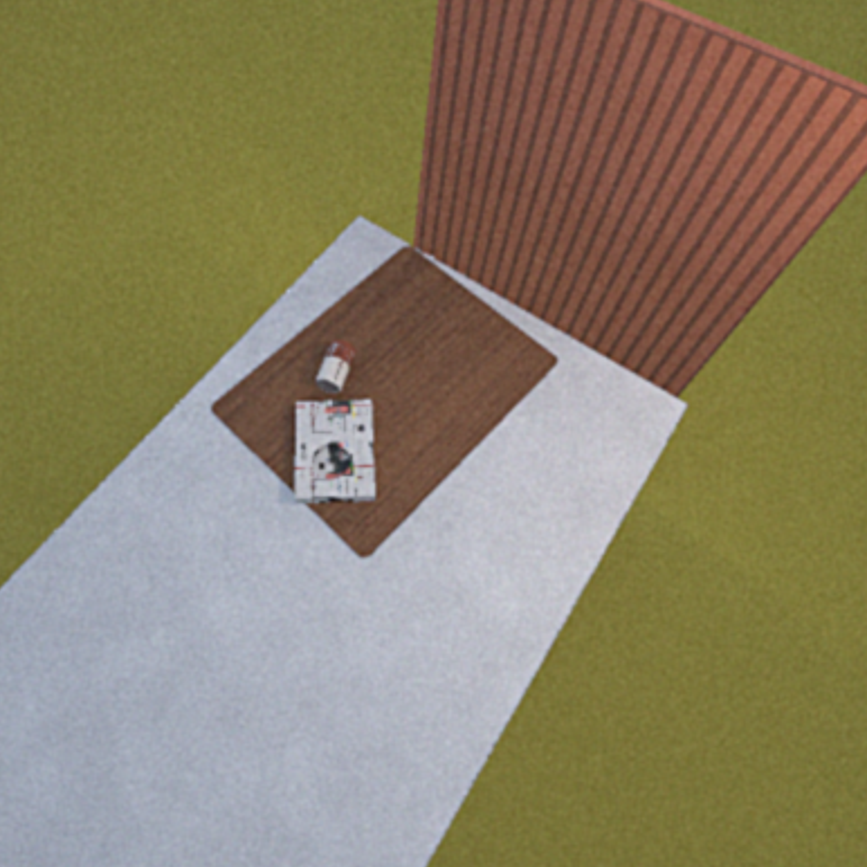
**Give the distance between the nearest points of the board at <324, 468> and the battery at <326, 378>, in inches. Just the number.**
0.7

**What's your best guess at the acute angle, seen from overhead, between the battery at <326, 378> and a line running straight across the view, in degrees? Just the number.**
74

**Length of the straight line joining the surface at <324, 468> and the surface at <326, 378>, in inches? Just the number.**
4.4

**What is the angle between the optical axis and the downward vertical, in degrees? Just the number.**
25

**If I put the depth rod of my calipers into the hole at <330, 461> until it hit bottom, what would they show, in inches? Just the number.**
0.6

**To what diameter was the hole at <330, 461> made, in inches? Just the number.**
1.8

